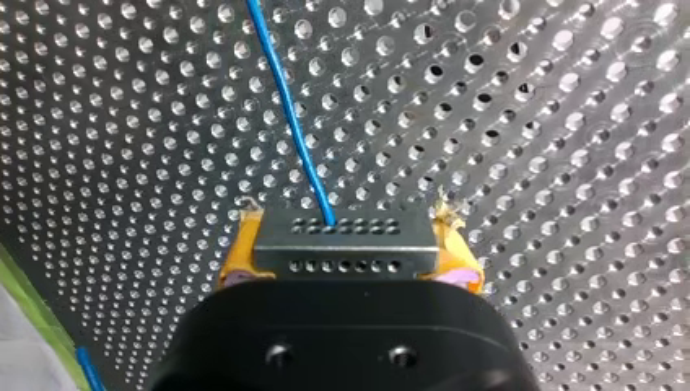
The camera's distance to the connector at (342,254) comes out to 0.11 meters.
The point at (114,158) appears at a camera distance of 0.35 meters.
Looking through the camera, the point at (539,222) is about 0.27 meters away.
The straight-line distance between the connector at (342,254) and the point at (235,183) is 0.22 meters.
The point at (615,194) appears at a camera distance of 0.25 meters.
